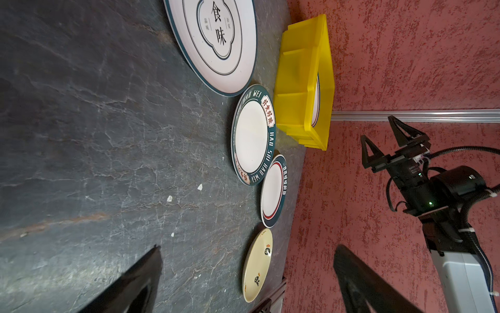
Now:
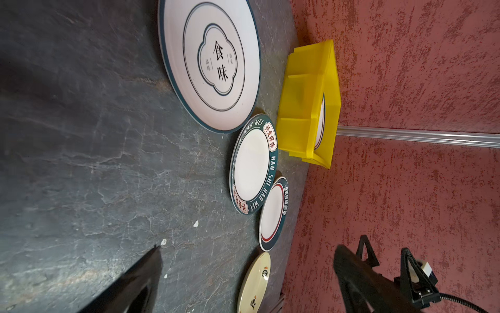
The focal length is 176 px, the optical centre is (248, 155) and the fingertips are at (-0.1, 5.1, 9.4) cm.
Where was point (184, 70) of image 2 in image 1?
[184, 24]
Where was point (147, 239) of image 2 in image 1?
[154, 193]
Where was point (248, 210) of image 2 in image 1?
[249, 181]
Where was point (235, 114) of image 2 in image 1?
[234, 80]
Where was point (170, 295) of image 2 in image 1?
[177, 255]
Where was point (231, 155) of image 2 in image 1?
[231, 122]
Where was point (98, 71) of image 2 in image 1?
[102, 8]
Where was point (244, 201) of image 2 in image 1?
[245, 172]
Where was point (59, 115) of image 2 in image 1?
[66, 45]
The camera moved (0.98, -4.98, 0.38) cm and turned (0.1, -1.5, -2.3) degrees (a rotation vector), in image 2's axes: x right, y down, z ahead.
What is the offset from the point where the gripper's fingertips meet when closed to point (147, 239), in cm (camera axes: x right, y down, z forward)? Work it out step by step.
In image 1: (154, 193)
Lens distortion: small
Corrected for the turn = (154, 193) rotated by (-0.1, 1.5, 2.3) degrees = (158, 189)
Shift in y = 189 - 239 = -50 px
Pixels from centre = 189 - 155 = 34 px
Depth = (focal length · move down - pixels from centre · move ahead) / shift = (176 · (-4.98) - 34 · 0.38) / (-50) = (-876.48 - 12.92) / (-50) = -889.4 / (-50) = 17.8 cm
Right of the camera ≈ -10.1 cm
Down from the camera ≈ 8.0 cm
Offset = (right, down, depth) - fingertips = (-10.1, 8.0, 17.8) - (-0.1, 5.1, 9.4) = (-10.0, 2.9, 8.4) cm
Would the fingertips close on that exact spot? no
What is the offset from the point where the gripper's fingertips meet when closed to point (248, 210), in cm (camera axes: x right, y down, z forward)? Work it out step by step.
In image 1: (249, 181)
Lens distortion: small, but non-square pixels can throw off triangulation
Depth by eye ≈ 33.5 cm
Right of the camera ≈ 0.0 cm
Down from the camera ≈ 9.7 cm
Offset = (right, down, depth) - fingertips = (0.0, 9.7, 33.5) - (-0.1, 5.1, 9.4) = (0.1, 4.6, 24.1) cm
Would the fingertips close on that exact spot? no
